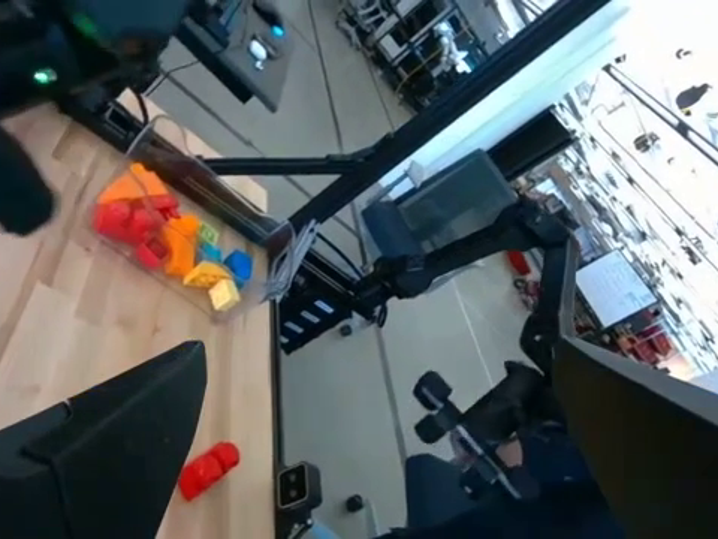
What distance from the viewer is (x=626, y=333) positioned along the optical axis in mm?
4659

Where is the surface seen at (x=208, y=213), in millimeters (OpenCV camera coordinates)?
(-242, -90, 771)

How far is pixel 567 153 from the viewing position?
475.5 cm

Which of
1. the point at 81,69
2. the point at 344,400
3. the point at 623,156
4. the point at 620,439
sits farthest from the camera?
the point at 623,156

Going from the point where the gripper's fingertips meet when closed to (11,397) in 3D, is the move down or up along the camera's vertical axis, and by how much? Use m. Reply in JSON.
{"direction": "down", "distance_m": 0.087}

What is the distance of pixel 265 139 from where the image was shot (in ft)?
10.278

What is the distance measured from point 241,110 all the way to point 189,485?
2.977m

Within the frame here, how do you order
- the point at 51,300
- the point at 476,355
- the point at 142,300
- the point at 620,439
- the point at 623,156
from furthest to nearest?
the point at 623,156 → the point at 476,355 → the point at 142,300 → the point at 51,300 → the point at 620,439

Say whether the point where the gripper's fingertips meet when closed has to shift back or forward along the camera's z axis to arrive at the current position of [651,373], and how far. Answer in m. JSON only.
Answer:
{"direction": "back", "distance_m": 0.022}

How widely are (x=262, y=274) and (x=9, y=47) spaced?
0.573m

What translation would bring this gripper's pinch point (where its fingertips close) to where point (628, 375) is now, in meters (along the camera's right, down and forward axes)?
(0.042, -0.001, -0.023)

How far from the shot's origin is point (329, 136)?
13.740 ft

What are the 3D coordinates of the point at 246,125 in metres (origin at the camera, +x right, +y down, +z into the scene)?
(-0.714, -0.909, 3.034)

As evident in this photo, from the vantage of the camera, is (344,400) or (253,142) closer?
(344,400)

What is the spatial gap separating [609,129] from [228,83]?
4442mm

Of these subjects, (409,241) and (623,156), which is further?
(623,156)

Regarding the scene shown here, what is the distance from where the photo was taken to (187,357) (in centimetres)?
9.5

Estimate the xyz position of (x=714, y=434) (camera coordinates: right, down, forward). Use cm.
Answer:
(4.9, 2.3, 6.8)

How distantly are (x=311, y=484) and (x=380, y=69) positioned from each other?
205.12 inches

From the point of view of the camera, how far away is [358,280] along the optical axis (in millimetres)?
1013

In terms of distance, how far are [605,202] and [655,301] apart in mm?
1015

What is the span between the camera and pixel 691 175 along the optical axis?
4300mm

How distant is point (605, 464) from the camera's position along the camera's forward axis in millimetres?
91

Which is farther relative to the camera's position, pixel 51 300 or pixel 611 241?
pixel 611 241

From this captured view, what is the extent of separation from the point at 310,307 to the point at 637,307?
4381mm

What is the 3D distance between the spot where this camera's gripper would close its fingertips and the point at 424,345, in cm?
338.2

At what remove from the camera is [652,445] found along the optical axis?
79mm
